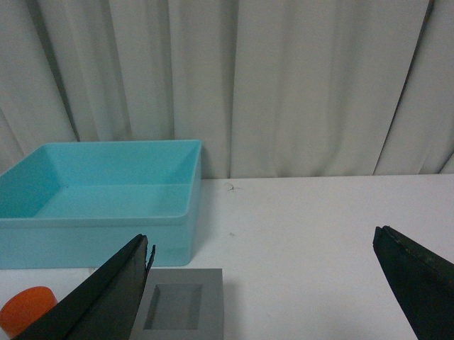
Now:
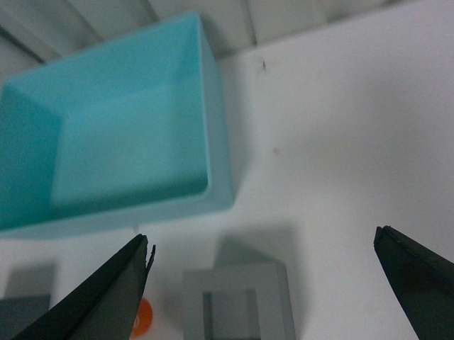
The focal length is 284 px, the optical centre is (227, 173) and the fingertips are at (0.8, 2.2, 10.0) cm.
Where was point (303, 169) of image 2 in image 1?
[250, 247]
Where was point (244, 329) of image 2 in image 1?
[183, 321]
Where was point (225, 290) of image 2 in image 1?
[177, 284]
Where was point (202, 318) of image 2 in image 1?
[148, 308]
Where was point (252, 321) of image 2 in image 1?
[192, 315]
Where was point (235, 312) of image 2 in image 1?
[178, 307]
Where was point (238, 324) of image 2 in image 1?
[179, 317]
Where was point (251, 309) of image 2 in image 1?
[194, 306]
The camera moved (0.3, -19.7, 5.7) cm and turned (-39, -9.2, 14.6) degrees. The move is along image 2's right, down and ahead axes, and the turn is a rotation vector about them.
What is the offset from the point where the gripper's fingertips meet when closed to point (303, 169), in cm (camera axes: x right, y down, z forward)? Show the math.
Match in image 1: (250, 247)
Lens distortion: small
With the camera's turn undone = (250, 247) rotated by (39, 9.2, -14.6) degrees = (294, 29)
Disparity in y = 29 - 169 = -140 px
Pixels from centre = 29 - 173 = -144 px
Depth = (focal length * move down - pixels from centre * move ahead) / disparity = (284 * (-19.7) - (-144) * 5.7) / (-140) = (-5594.8 - (-820.8)) / (-140) = -4774 / (-140) = 34.1 cm
Right of the camera = (x - centre x) * depth / focal length = (303 - 227) * 34.1 / 284 = 9.1 cm
Down from the camera = (y - centre y) * depth / focal length = (169 - 173) * 34.1 / 284 = -0.5 cm
From the fingertips = (right, down, depth) - fingertips = (9.1, -0.5, 34.1) - (0.8, 2.2, 10.0) = (8.3, -2.7, 24.1) cm
Between the fingers? no
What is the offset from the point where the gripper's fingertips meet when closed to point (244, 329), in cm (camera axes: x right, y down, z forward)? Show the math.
Match in image 1: (183, 321)
Lens distortion: small
With the camera's turn undone = (183, 321) rotated by (39, 9.2, -14.6) degrees = (243, 117)
Disparity in y = 117 - 329 = -212 px
Pixels from centre = 117 - 173 = -56 px
Depth = (focal length * move down - pixels from centre * move ahead) / disparity = (284 * (-19.7) - (-56) * 5.7) / (-212) = (-5594.8 - (-319.2)) / (-212) = -5275.6 / (-212) = 24.9 cm
Right of the camera = (x - centre x) * depth / focal length = (244 - 227) * 24.9 / 284 = 1.5 cm
Down from the camera = (y - centre y) * depth / focal length = (329 - 173) * 24.9 / 284 = 13.7 cm
From the fingertips = (right, down, depth) - fingertips = (1.5, 13.7, 24.9) - (0.8, 2.2, 10.0) = (0.7, 11.5, 14.9) cm
Between the fingers? no
